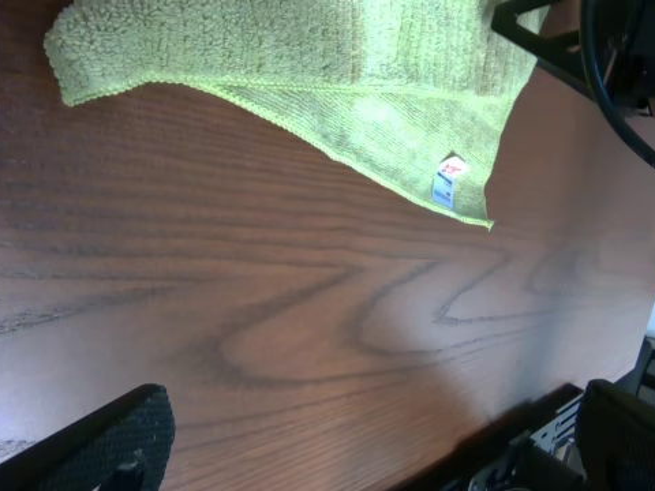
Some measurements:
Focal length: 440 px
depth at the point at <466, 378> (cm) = 39.9
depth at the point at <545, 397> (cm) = 55.2
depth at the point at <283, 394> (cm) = 26.3
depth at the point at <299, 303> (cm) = 25.3
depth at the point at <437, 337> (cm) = 35.1
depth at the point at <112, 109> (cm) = 17.2
